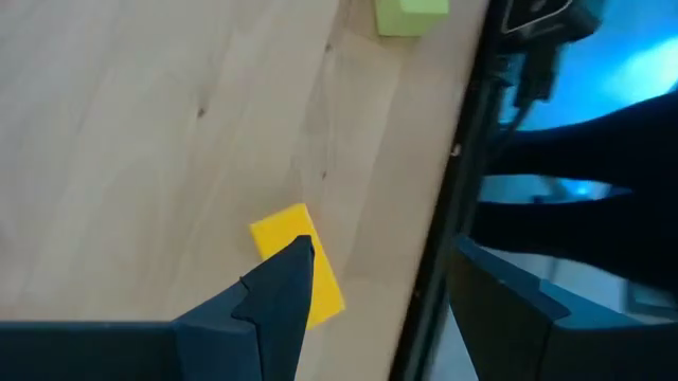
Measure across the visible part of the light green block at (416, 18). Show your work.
Actual span ≈ 3.6 cm
Edges: (377, 18), (443, 18)
Apparent span = 443 - 377 = 66 px
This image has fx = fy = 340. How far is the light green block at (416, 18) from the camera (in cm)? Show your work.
Depth = focal length * actual span / apparent span = 340 * 3.6 / 66 = 18.5 cm
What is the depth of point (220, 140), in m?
0.17
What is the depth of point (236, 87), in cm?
17.1
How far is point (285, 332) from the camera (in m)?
0.07
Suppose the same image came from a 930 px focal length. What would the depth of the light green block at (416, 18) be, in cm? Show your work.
Depth = focal length * actual span / apparent span = 930 * 3.6 / 66 = 50.7 cm
